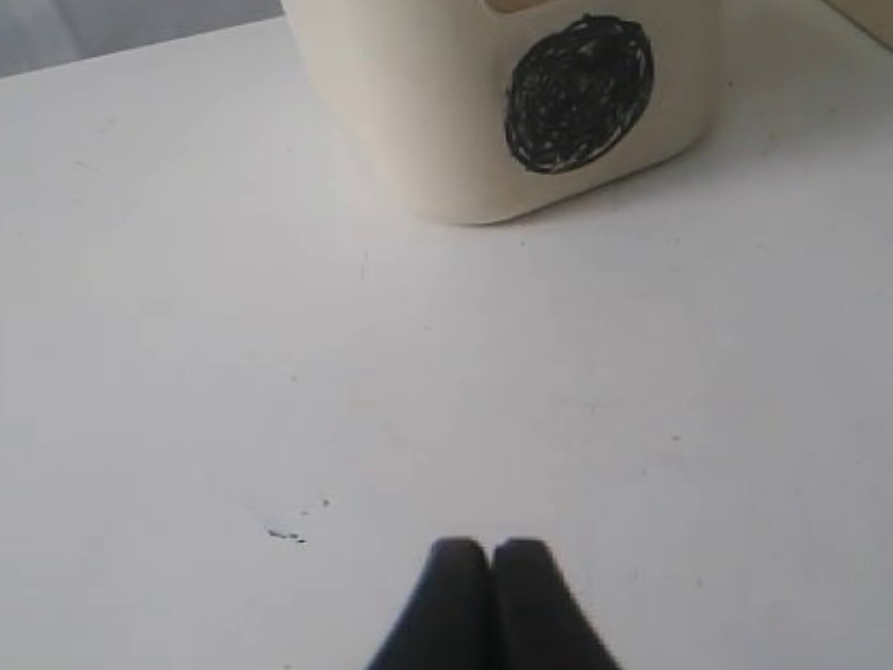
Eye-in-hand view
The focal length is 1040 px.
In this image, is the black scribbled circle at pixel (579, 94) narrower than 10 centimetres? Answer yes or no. yes
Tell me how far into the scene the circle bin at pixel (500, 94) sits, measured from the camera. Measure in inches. ~16.0 inches
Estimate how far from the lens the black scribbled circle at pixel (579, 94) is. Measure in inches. ~16.6 inches
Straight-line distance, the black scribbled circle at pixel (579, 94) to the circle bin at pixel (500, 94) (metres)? ~0.035 metres
